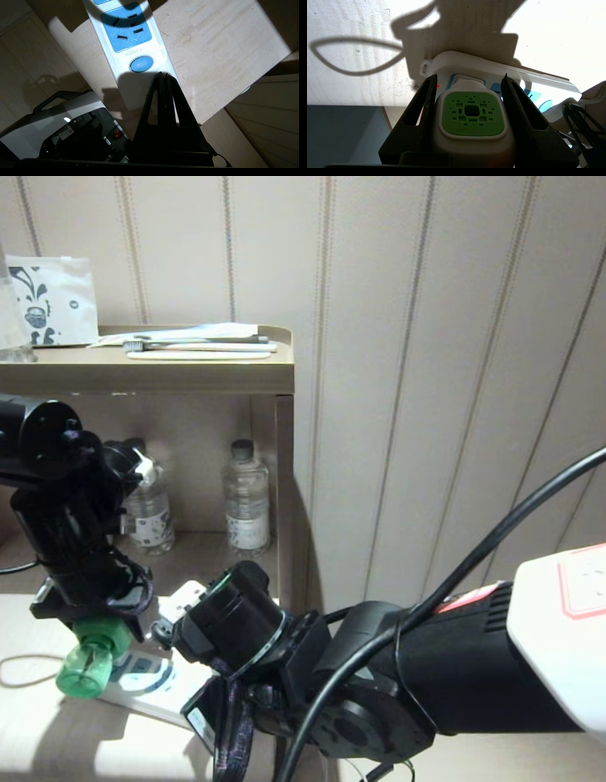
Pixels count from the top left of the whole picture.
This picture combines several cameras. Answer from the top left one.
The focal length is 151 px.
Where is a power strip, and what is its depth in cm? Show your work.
Location: (131, 68)
Edge pixels: (105, 56), (160, 34)
Size in pixels = √((160 − 105)² + (56 − 34)²) = 59 px
Real size ≈ 5.1 cm
Distance = focal length × real size ÷ size in pixels = 151 × 5.1 ÷ 59 = 13.1 cm
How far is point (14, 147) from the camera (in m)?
0.603
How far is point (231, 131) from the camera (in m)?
1.009
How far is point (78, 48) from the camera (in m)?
0.158
